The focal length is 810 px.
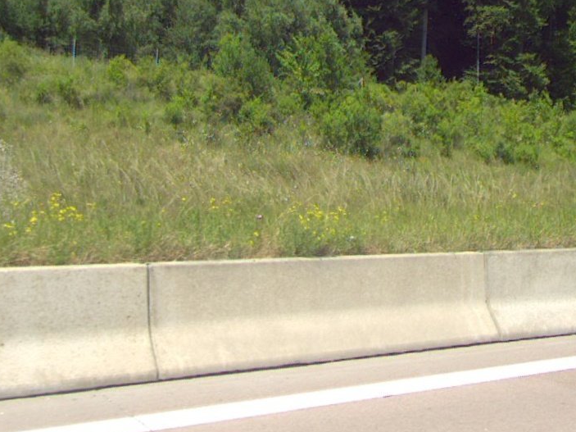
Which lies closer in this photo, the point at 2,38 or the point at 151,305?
the point at 151,305

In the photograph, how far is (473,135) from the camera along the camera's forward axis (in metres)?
48.9

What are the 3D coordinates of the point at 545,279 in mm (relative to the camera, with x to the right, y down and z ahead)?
(2642, 629, 8428)

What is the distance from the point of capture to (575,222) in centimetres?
907

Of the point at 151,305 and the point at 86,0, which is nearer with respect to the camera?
the point at 151,305

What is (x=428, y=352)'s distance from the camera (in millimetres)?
7017

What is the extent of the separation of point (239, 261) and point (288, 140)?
3434cm

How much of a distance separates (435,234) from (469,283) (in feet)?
1.88

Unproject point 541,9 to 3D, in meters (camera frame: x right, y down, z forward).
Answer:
(23.52, -18.48, 75.17)

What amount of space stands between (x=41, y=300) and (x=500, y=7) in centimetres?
6962

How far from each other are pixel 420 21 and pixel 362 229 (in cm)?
6942

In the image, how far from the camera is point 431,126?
4860 centimetres

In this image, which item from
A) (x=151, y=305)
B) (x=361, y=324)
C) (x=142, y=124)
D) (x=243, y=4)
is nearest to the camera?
(x=151, y=305)

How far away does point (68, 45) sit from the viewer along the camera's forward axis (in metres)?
53.3

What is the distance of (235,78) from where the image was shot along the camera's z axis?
42271 millimetres

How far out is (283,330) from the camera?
21.7 ft

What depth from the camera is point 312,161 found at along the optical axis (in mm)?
38605

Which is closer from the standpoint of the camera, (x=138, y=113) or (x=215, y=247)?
(x=215, y=247)

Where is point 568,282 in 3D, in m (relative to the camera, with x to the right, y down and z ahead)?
(2.94, 0.66, 8.62)

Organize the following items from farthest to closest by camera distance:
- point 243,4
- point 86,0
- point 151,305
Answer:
point 243,4 → point 86,0 → point 151,305

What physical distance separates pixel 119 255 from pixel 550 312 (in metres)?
4.46

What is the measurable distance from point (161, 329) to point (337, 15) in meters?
52.5

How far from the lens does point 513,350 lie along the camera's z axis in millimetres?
7194
